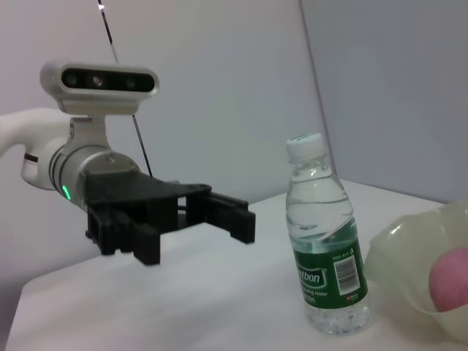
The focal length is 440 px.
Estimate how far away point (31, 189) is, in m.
0.735
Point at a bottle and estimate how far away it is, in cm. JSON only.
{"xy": [327, 242], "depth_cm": 37.3}
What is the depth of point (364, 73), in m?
0.711
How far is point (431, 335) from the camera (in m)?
0.366
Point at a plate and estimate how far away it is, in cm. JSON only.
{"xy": [409, 263], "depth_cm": 43.6}
